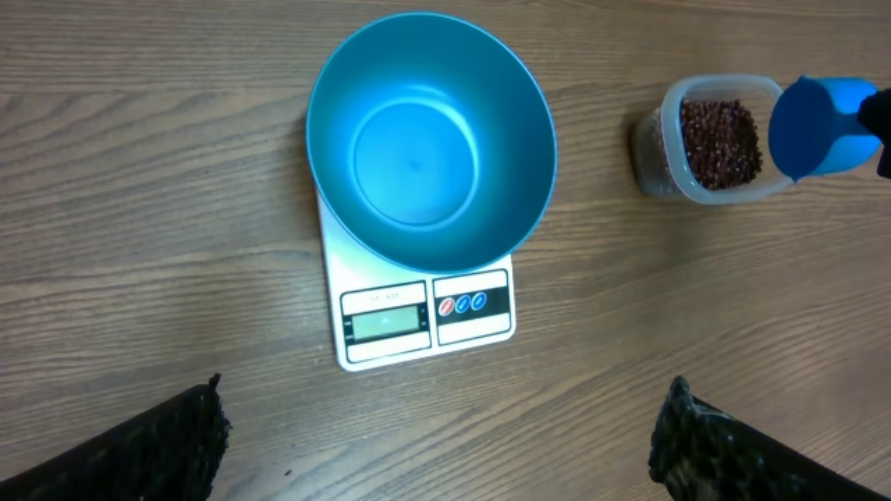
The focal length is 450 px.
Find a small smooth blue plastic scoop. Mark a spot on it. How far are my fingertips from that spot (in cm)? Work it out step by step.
Where the fingertips would meet: pixel (442, 411), depth ≈ 9.5 cm
Small smooth blue plastic scoop: pixel (830, 118), depth ≈ 36.0 cm
Ahead = object depth − fingertip depth = 36.0 − 9.5 = 26.5 cm
Right of the fingertips ≈ 30.9 cm
Down from the fingertips ≈ -14.0 cm
Straight-line distance = √(ahead² + right² + down²) = √(26.5² + 30.9² + (-14.0)²) = 43.0 cm
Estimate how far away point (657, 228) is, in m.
0.473
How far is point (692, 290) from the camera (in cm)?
48.6
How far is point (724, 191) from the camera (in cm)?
41.9
